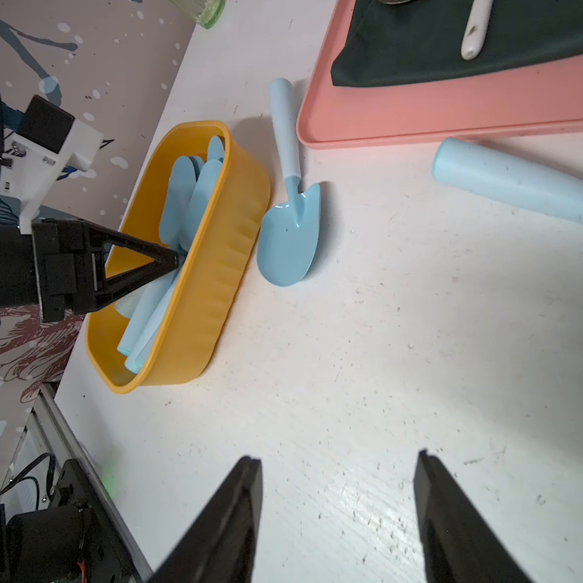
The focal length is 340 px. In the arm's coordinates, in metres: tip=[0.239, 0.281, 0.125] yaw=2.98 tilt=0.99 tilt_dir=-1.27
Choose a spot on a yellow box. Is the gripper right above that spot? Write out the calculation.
Yellow box: pixel (211, 275)
Where the gripper would land: (455, 449)
Error right in the image ≈ -0.184 m
Error up in the image ≈ 0.124 m
Image right, in the arm's axes = (cos(yaw), sin(yaw)) = (cos(2.98), sin(2.98)) = (-0.987, 0.161)
Image up, in the arm's axes = (-sin(yaw), cos(yaw)) = (-0.161, -0.987)
Move = error right × image right + error up × image up = -0.184 × (-0.987, 0.161) + 0.124 × (-0.161, -0.987) = (0.162, -0.152) m
New position = tip + move = (0.239, 0.281) + (0.162, -0.152) = (0.401, 0.129) m
Length of the move = √(0.162² + (-0.152)²) = 0.222 m
Lined up (within 0.02 m)? 0.222 ≥ 0.02, so no
